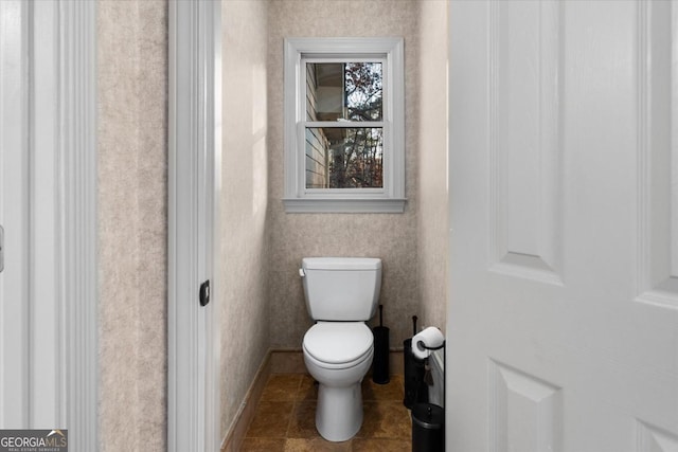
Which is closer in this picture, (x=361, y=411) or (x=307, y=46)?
(x=361, y=411)

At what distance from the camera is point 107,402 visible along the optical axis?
63 cm

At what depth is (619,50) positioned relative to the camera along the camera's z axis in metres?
0.56

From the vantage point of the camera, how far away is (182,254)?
2.55ft

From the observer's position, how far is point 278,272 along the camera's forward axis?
7.66ft

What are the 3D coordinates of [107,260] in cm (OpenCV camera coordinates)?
(-40, 6, 62)

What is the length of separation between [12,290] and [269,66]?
82.7 inches

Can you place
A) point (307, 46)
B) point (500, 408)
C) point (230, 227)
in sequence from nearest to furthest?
point (500, 408) → point (230, 227) → point (307, 46)

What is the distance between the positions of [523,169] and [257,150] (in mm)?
1592

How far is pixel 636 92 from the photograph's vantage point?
55cm

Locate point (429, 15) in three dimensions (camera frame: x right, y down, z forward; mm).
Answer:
(475, -1105, 1874)

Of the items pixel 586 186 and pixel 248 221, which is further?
pixel 248 221

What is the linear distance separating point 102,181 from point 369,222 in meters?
1.82

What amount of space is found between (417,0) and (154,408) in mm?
2462

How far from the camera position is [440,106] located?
5.38 ft

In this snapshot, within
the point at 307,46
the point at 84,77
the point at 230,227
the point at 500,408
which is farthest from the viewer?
the point at 307,46

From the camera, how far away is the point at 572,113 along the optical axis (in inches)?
24.5

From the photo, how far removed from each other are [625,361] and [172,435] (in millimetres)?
886

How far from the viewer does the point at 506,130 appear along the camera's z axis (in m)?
0.73

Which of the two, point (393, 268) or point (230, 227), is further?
point (393, 268)

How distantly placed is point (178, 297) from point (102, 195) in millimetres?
280

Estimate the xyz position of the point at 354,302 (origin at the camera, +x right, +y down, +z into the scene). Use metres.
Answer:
(0.09, 0.45, 2.10)

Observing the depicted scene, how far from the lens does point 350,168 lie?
241 cm
